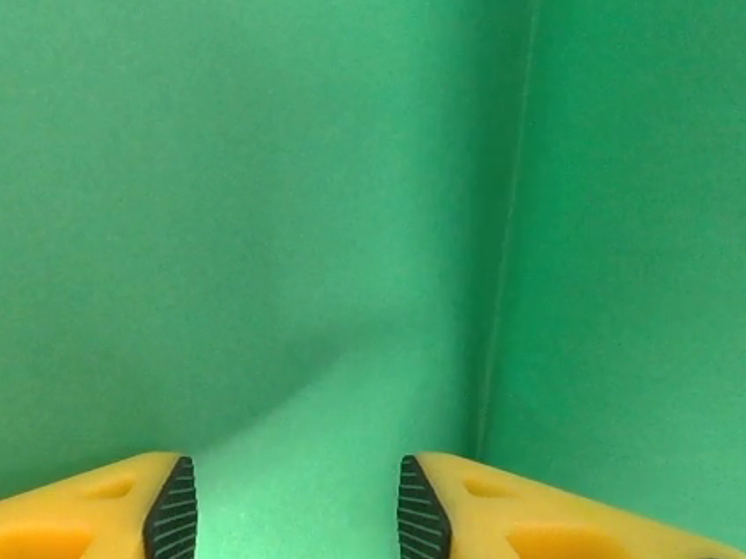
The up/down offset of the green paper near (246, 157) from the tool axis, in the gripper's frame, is 4 cm up.
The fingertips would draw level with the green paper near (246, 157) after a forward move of 2 cm.
